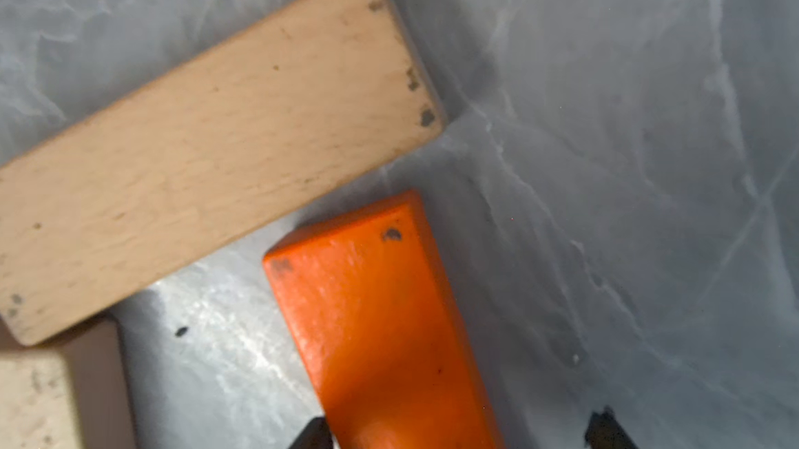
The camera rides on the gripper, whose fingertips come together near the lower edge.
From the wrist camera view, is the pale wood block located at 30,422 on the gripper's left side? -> yep
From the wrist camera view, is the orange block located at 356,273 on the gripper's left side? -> yep
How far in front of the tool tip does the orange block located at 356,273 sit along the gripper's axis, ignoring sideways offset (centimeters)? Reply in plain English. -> For the fingertips to be even with the orange block located at 356,273, the arm must advance 0.6 centimeters.
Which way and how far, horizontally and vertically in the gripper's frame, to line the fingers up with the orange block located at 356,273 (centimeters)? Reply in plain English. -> The in-plane displacement from the gripper axis to the orange block located at 356,273 amounts to 2.0 centimeters to the left and 3.6 centimeters up.
